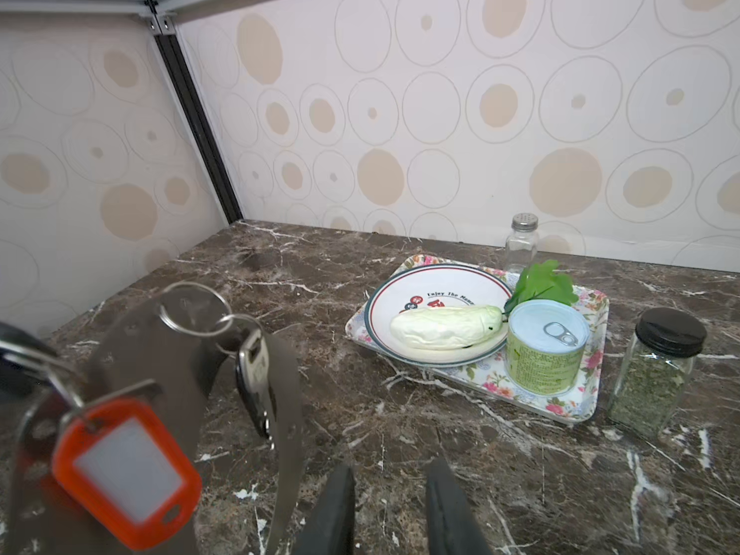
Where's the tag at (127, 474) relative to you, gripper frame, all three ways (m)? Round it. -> 0.07 m to the left; 0.01 m up; 0.01 m back
